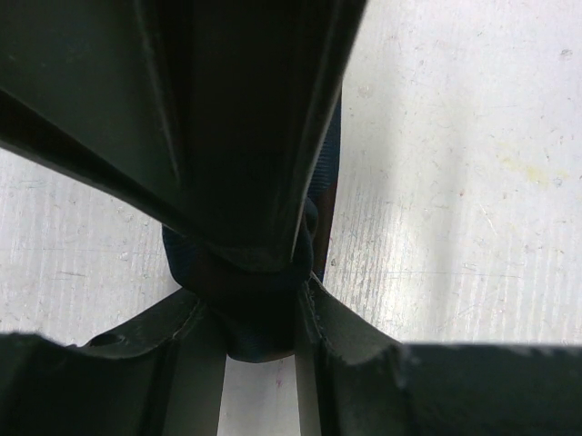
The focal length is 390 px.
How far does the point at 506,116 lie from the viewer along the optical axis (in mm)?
166

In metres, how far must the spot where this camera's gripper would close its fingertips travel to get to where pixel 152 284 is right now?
0.04

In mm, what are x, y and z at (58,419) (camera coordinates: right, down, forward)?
(-23, 20, 38)

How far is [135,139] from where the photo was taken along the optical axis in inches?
2.53

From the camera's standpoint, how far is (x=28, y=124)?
0.181ft

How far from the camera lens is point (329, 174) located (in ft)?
0.51

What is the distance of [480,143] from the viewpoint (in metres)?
0.17

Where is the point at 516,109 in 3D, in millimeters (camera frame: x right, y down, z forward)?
(94, -45, 167)

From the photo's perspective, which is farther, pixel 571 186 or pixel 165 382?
pixel 571 186

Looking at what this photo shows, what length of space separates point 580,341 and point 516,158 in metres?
0.08

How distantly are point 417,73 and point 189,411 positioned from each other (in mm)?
148

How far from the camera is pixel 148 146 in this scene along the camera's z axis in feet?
0.22

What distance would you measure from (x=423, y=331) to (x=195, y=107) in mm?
138

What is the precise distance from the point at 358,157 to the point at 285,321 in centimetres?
7.3

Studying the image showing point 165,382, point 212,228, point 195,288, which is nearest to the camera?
point 165,382

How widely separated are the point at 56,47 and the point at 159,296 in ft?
0.38

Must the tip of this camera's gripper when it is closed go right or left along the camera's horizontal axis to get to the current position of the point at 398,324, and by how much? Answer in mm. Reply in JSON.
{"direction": "right", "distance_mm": 55}

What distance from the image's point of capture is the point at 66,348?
0.127 ft

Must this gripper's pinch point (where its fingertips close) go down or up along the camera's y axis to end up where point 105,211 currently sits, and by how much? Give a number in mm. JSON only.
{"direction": "up", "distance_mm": 21}

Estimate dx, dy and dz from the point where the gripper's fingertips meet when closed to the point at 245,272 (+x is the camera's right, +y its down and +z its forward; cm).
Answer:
(-0.2, -0.3, -3.7)

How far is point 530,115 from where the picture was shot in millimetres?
168

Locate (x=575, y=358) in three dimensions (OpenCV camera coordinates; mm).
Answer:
(24, 12, 33)

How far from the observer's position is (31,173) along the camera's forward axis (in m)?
0.15

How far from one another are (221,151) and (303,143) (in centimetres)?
1.4

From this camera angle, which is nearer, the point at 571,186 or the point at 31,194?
the point at 31,194

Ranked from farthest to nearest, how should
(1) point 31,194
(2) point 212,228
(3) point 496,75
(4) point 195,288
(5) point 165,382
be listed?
(3) point 496,75
(1) point 31,194
(4) point 195,288
(2) point 212,228
(5) point 165,382

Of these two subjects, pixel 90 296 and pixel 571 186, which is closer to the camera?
pixel 90 296
